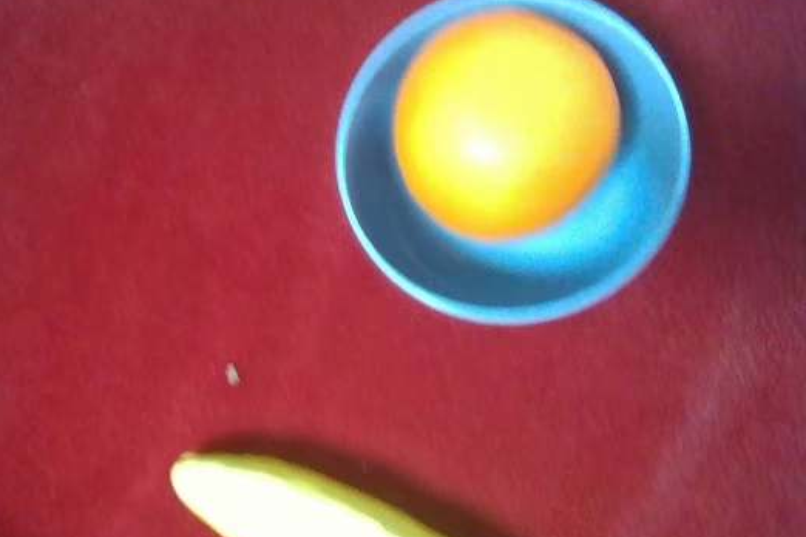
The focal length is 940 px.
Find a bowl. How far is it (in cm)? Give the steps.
Pixel: (497, 286)
Edge pixels: (389, 277), (636, 30)
Size in pixels = sqrt((636 - 389)^2 + (277 - 30)^2) = 349 px
Real size: about 12.6 cm
Distance = focal length * real size / size in pixels = 940 * 12.6 / 349 = 33.9 cm
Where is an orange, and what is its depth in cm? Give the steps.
Pixel: (507, 122)
Edge pixels: (421, 204), (584, 41)
Size in pixels = sqrt((584 - 421)^2 + (204 - 41)^2) = 231 px
Real size: about 8.1 cm
Distance = focal length * real size / size in pixels = 940 * 8.1 / 231 = 33.0 cm
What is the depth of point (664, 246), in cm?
35.7
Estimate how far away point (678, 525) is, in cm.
35.5
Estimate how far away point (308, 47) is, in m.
0.375
